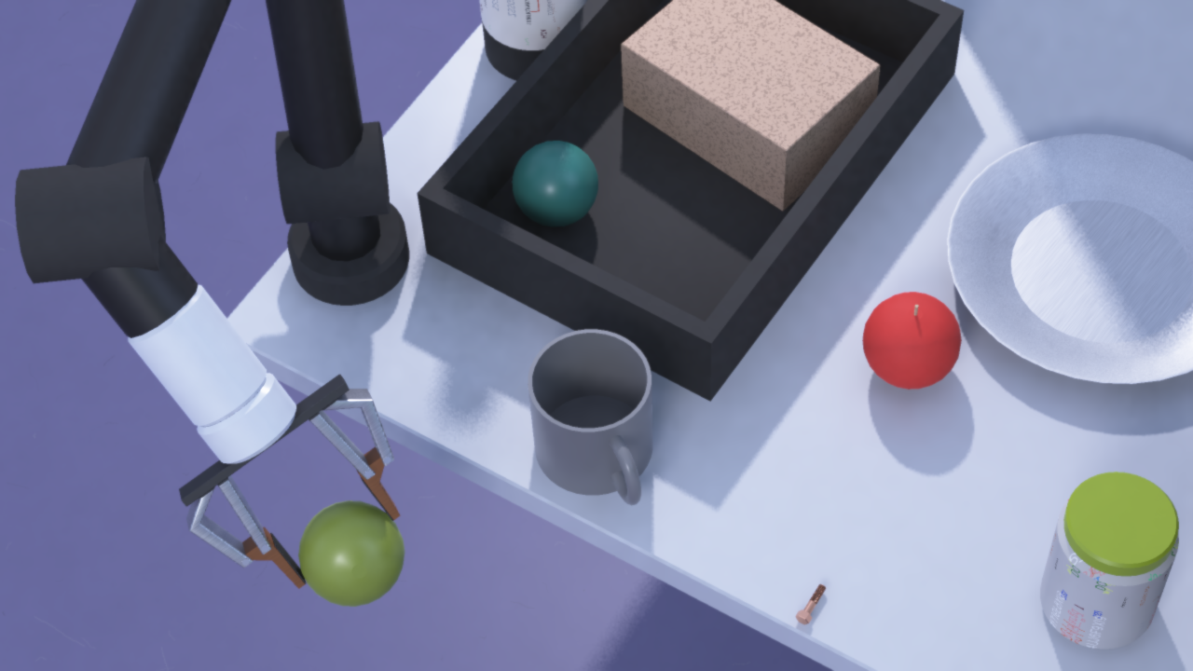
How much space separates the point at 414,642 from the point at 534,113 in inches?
31.24

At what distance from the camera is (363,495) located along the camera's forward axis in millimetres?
2454

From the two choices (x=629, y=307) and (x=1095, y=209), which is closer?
(x=629, y=307)

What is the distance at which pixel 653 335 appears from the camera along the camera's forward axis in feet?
5.298

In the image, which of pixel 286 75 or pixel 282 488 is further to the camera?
pixel 282 488

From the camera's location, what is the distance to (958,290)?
1.658 meters

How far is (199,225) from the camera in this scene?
268.2cm

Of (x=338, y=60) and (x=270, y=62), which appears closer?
(x=338, y=60)

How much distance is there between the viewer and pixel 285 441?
249.9 centimetres

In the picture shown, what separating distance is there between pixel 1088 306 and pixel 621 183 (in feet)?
1.230

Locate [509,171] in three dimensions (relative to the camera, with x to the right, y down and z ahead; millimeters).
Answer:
(-69, -130, 1757)

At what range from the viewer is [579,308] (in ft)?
5.415

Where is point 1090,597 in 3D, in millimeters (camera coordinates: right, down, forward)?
(324, 172, 1455)

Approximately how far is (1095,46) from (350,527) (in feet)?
2.614

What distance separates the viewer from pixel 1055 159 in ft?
5.696

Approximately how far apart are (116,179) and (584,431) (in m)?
0.387

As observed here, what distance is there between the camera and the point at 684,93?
172.4cm
